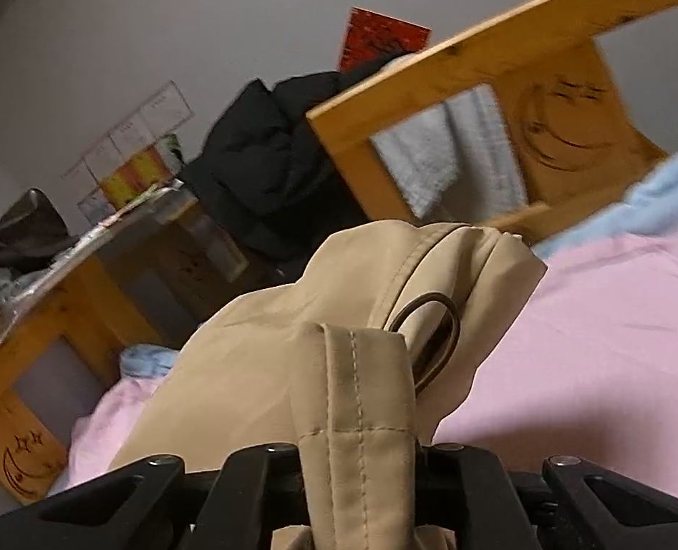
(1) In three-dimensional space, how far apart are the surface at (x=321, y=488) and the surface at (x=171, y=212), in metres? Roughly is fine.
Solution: 1.06 metres
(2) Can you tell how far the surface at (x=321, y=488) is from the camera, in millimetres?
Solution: 78 millimetres
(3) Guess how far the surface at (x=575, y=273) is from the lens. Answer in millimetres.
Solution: 450 millimetres
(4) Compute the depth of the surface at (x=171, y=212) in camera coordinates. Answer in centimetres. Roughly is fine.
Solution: 107 centimetres
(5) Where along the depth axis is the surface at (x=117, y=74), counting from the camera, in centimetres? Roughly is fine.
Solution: 235 centimetres
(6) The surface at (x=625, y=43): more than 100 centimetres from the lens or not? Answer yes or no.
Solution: Yes
